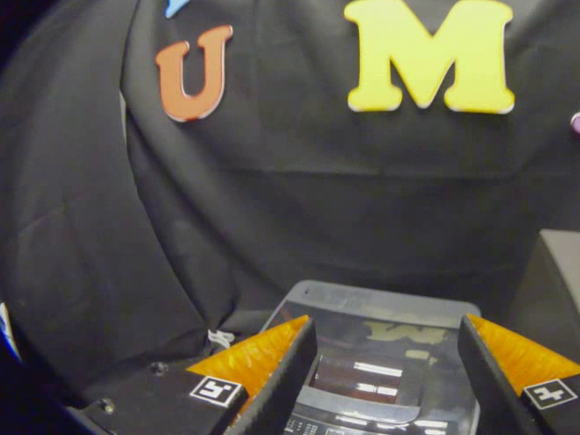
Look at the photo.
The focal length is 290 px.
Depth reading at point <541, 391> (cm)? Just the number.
4.4

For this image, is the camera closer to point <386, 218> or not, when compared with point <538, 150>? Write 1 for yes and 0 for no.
0

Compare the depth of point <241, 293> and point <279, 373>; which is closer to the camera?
point <279, 373>

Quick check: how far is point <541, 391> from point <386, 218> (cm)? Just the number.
47.6

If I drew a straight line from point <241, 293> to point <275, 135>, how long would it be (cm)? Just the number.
50.7

